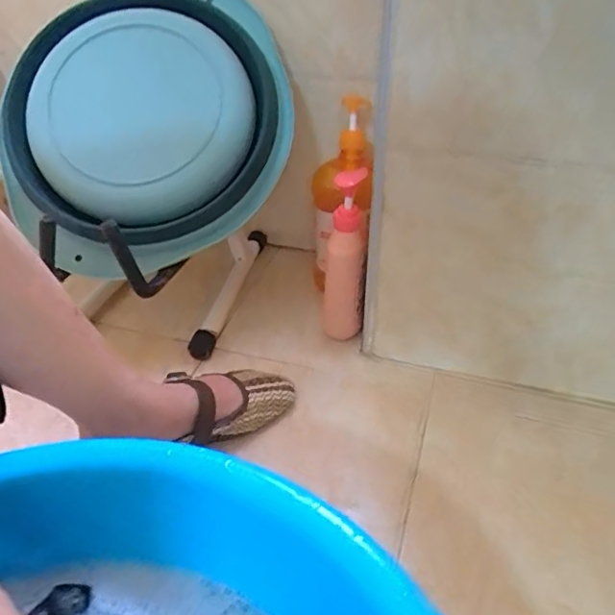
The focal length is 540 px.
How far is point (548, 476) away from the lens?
568mm

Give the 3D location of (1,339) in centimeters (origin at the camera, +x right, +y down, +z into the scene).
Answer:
(-22.7, 2.4, 39.8)

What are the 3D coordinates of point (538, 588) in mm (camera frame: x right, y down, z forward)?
(207, 252, 481)

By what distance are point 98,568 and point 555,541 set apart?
1.348ft

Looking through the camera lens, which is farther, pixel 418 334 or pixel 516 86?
pixel 418 334

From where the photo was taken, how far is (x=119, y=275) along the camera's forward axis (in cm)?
65.3

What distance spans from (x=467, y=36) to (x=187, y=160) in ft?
1.17

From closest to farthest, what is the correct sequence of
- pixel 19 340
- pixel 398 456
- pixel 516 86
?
1. pixel 19 340
2. pixel 516 86
3. pixel 398 456

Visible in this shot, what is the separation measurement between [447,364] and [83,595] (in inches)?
18.56

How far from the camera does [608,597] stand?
47.1 centimetres

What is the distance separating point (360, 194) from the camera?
71.1cm

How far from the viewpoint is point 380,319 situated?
68.6 centimetres

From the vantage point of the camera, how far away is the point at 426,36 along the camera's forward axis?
476mm

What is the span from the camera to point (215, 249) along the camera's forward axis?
0.86 meters

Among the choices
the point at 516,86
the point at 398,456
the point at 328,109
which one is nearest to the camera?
the point at 516,86

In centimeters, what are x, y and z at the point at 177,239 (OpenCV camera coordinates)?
(-15.8, -8.2, 64.9)

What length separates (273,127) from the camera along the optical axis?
68.1 centimetres

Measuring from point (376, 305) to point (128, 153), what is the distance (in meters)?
0.36

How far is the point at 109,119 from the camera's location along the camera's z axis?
2.209 feet

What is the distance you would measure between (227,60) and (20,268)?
419mm

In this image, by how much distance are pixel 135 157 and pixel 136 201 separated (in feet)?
0.19

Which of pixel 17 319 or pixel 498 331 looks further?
pixel 498 331
